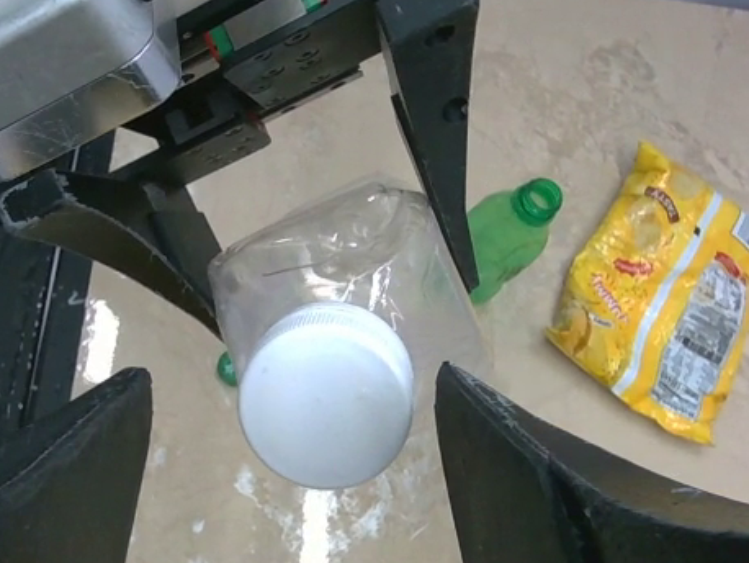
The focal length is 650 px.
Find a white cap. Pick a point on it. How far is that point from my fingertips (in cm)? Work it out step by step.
Where the fingertips would meet: at (291, 380), depth ≈ 14.9 cm
White cap: at (326, 382), depth ≈ 14.1 cm
Ahead = object depth − fingertip depth = 14.1 − 14.9 = -0.8 cm
Right of the fingertips ≈ 0.8 cm
Down from the fingertips ≈ -0.1 cm
Distance = √(ahead² + right² + down²) = √((-0.8)² + 0.8² + (-0.1)²) = 1.1 cm
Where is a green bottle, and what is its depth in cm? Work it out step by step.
Pixel: (511, 220)
Opposite edges: (479, 203), (531, 261)
Size in the image = √((531 − 479)² + (261 − 203)²) = 78 px
Real size ≈ 5.8 cm
Depth = focal length × real size ÷ size in the image = 650 × 5.8 ÷ 78 = 48.3 cm
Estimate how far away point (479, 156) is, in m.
0.62
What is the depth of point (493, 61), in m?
0.66
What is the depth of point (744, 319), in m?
0.57
